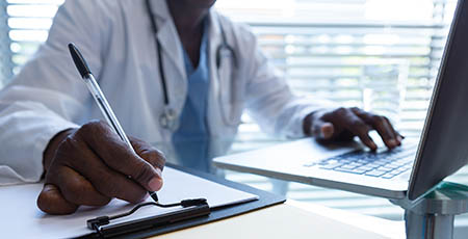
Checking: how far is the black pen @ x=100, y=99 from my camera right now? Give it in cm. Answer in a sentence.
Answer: The camera is separated from the black pen @ x=100, y=99 by 57.6 cm.
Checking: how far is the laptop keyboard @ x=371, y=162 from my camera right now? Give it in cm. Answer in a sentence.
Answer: The camera is separated from the laptop keyboard @ x=371, y=162 by 69.1 cm.
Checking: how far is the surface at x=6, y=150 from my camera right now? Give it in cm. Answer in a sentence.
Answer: The camera is separated from the surface at x=6, y=150 by 67.5 cm.
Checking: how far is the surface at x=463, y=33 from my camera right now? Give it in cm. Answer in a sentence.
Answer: The camera is separated from the surface at x=463, y=33 by 48.5 cm.
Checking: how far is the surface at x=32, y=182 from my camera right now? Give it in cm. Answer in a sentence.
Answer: The camera is separated from the surface at x=32, y=182 by 62.1 cm.
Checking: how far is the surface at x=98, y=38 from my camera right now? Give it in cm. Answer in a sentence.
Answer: The camera is separated from the surface at x=98, y=38 by 100.9 cm.
